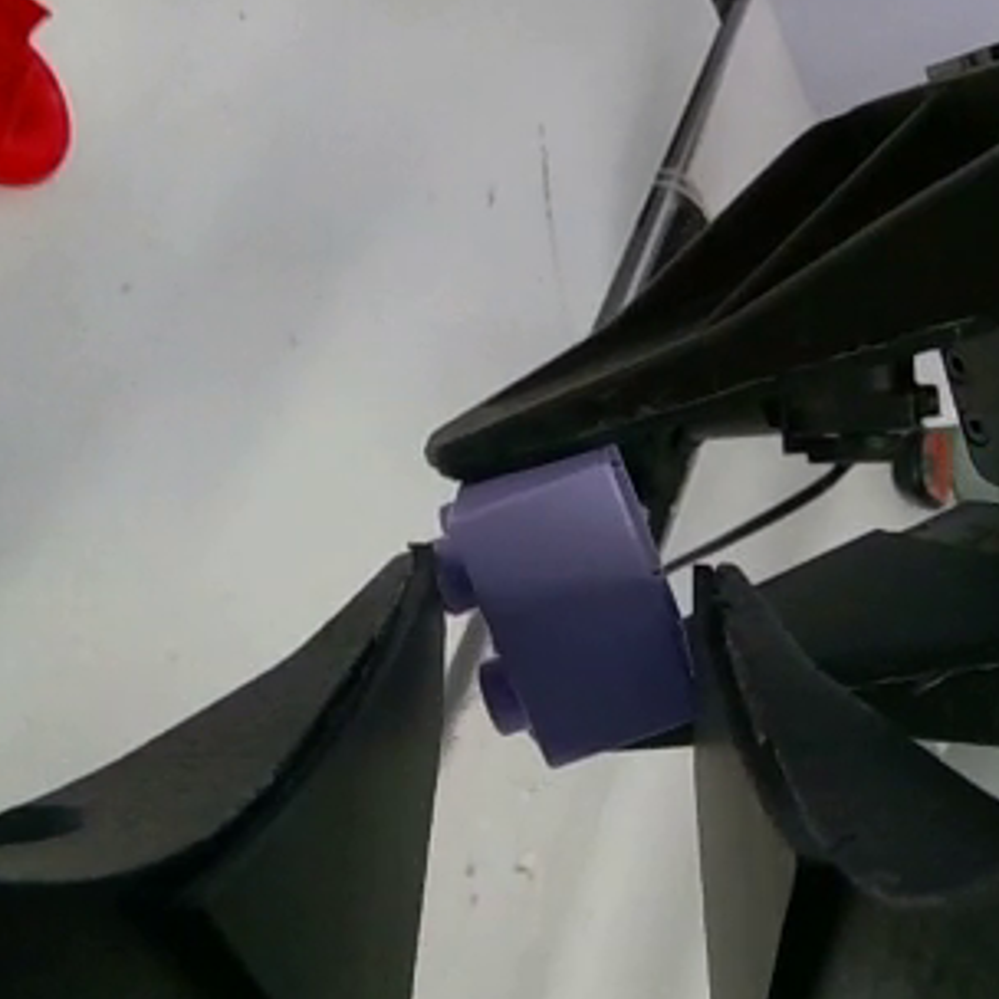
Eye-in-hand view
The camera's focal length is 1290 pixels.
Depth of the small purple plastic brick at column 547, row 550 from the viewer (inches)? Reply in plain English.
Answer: The small purple plastic brick at column 547, row 550 lies at roughly 5.6 in from the camera.
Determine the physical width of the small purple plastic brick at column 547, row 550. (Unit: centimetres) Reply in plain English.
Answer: From the image, the width of the small purple plastic brick at column 547, row 550 is estimated at 2.0 cm.
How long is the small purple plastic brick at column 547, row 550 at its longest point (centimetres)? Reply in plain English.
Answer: Physically, the small purple plastic brick at column 547, row 550 is about 3.3 cm in length.
